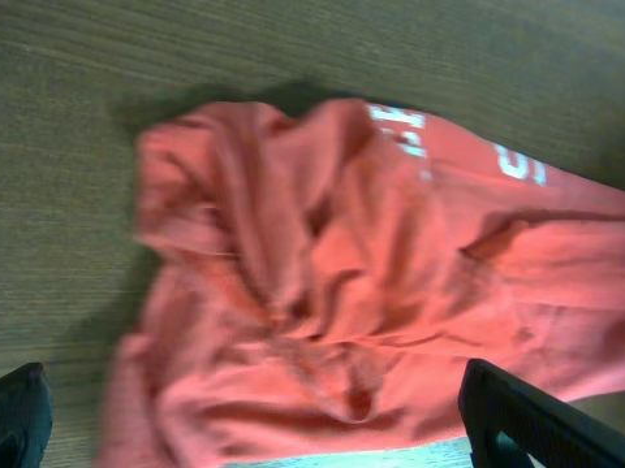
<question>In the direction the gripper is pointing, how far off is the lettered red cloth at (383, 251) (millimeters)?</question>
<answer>145 mm from the fingertips.</answer>
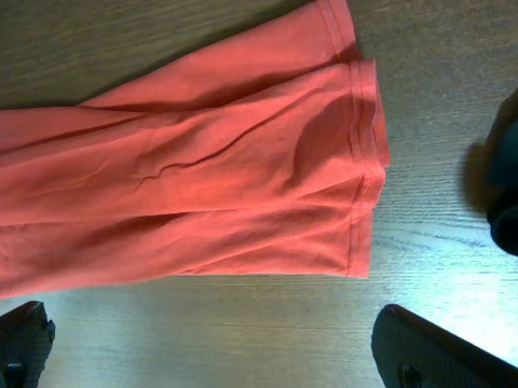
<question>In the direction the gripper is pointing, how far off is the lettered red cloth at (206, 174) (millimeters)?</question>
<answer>164 mm from the fingertips.</answer>
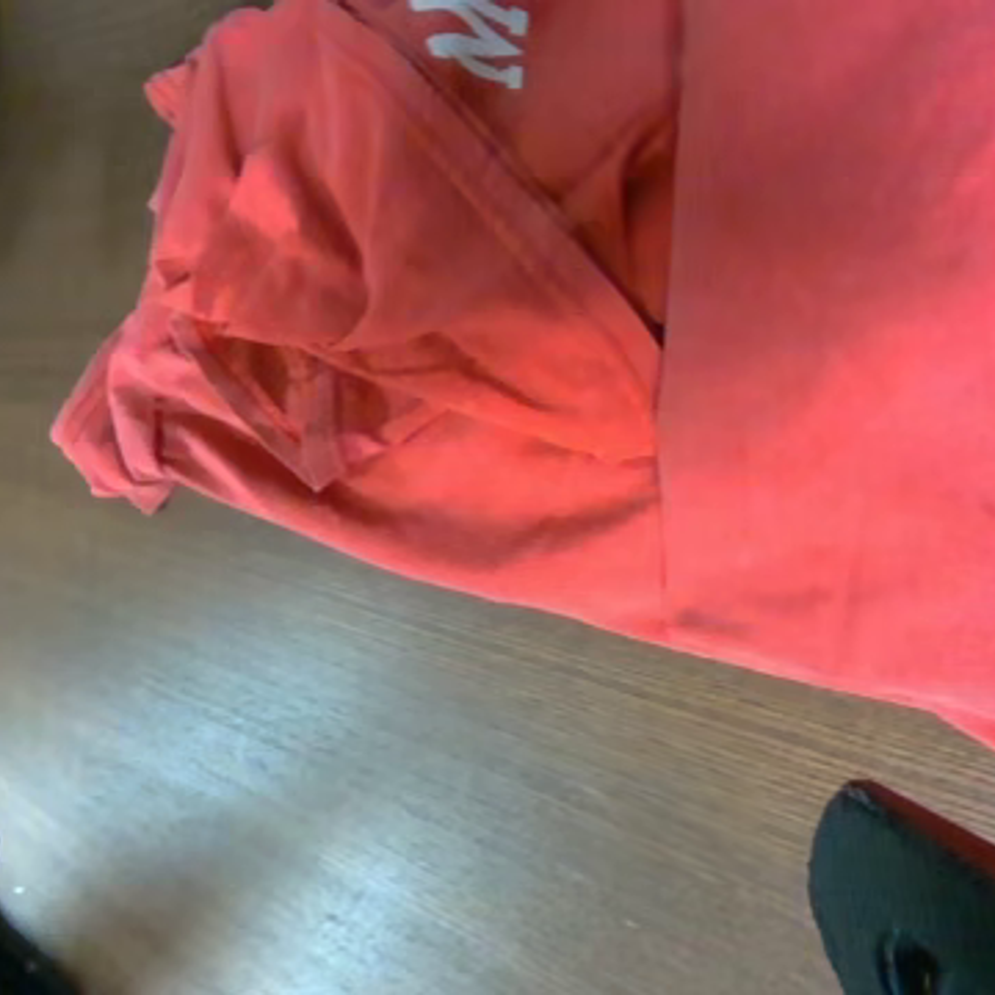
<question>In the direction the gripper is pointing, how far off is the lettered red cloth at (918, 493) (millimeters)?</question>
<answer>117 mm from the fingertips.</answer>
